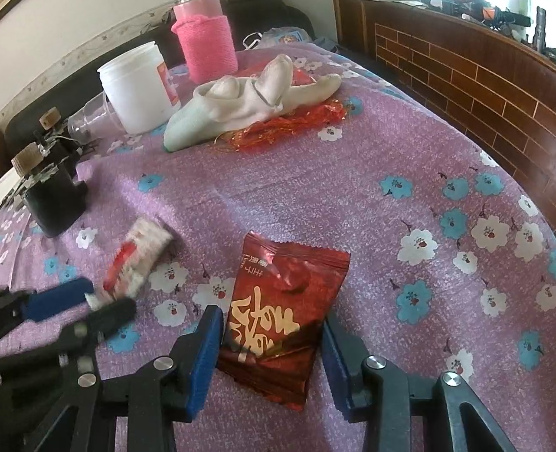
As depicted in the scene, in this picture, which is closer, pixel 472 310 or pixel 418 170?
pixel 472 310

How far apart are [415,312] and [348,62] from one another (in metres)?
0.353

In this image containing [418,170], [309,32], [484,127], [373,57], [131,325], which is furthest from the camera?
[309,32]

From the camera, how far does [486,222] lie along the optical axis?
0.131 metres

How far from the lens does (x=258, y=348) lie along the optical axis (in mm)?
107

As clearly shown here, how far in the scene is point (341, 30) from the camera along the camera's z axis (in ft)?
3.770

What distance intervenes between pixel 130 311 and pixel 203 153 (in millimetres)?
141

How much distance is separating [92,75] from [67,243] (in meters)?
1.342

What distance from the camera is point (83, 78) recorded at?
0.950 metres

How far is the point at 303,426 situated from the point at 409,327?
69 millimetres

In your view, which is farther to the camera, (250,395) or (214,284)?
(214,284)

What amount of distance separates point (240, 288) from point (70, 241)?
0.186 meters

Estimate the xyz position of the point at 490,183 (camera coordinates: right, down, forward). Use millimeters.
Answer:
(144, -31, 137)

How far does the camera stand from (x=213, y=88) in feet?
0.651

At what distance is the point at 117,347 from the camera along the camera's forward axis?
126mm

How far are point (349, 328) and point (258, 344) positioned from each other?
4.5 cm

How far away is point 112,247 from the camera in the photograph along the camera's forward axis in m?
0.174

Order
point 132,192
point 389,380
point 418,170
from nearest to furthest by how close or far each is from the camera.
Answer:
point 389,380, point 418,170, point 132,192

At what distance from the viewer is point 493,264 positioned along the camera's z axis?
12.0cm

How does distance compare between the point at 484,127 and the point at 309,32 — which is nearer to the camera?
the point at 484,127

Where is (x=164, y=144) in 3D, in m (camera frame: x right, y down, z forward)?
(-0.103, -0.076, 0.221)

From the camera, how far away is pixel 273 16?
3.450 feet

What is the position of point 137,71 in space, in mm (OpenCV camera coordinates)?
(-157, -180, 237)
